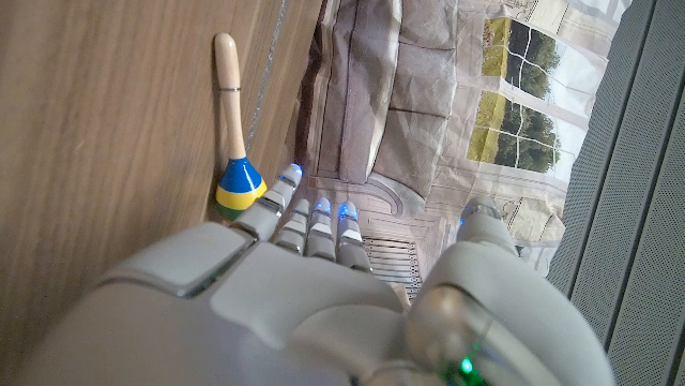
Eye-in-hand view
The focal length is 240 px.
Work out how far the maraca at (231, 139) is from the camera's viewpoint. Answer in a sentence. It's about 24 centimetres away.
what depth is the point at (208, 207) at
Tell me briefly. 26 centimetres or so.
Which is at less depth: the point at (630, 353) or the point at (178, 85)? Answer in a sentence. The point at (178, 85) is closest.
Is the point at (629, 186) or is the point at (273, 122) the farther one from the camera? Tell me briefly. Looks like the point at (629, 186).
